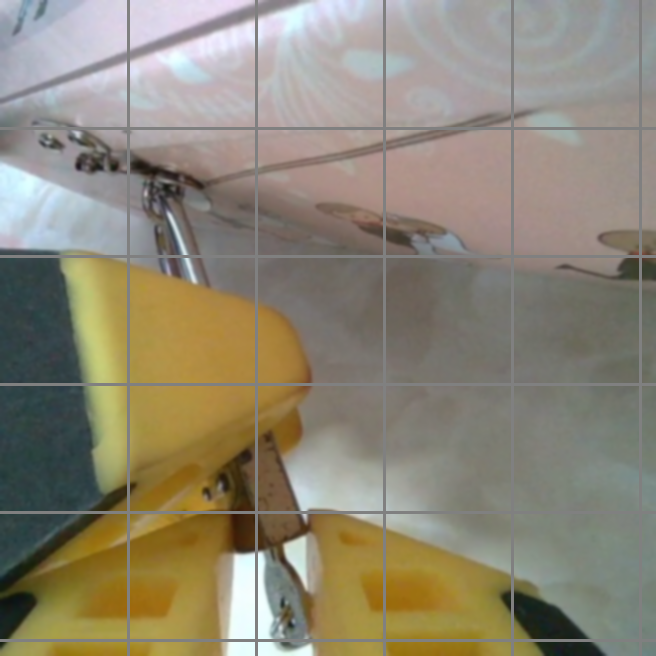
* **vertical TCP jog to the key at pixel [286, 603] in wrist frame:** 0.9 cm down
